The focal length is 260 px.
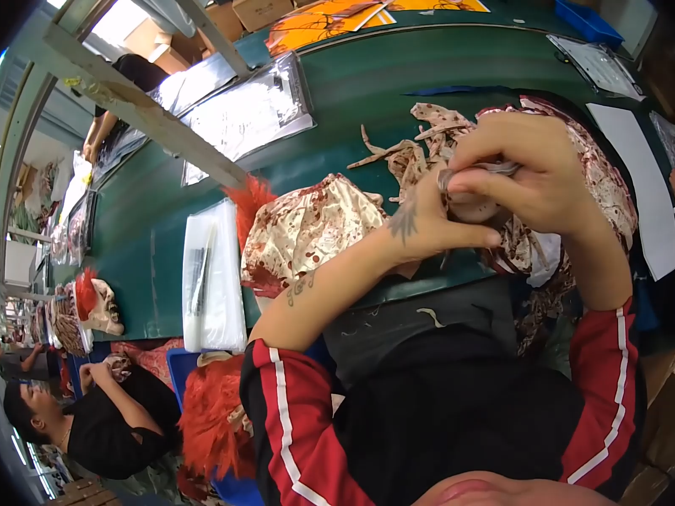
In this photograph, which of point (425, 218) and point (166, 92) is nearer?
point (425, 218)

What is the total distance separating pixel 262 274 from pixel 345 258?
0.655ft

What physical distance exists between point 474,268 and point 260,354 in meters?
0.365

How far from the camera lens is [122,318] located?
0.625m

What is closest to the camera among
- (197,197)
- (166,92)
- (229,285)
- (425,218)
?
(425,218)

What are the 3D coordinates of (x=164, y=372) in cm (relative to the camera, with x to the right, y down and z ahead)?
(-64.7, 43.4, 72.9)

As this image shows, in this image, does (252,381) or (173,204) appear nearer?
(252,381)

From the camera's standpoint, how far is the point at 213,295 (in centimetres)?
54.2

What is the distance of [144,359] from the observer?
2.573 ft

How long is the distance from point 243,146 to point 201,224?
0.226m

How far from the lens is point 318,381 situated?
1.001 ft

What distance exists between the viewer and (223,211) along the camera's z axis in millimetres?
554

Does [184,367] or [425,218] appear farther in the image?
[184,367]

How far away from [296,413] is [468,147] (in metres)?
0.291

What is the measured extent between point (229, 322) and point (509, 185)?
543 millimetres

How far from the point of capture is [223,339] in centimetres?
51.6

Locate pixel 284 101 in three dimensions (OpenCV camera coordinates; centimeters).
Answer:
(-13.6, -38.0, 56.3)

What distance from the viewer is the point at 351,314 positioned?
0.565 meters

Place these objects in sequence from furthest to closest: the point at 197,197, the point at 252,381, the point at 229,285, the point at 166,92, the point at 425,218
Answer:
the point at 166,92 > the point at 197,197 > the point at 229,285 > the point at 252,381 > the point at 425,218

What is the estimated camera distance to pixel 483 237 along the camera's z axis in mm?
205

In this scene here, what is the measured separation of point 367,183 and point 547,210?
0.384m

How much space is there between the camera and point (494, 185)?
0.460 ft

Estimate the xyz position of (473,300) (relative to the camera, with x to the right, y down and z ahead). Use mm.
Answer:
(282, 99, 484)
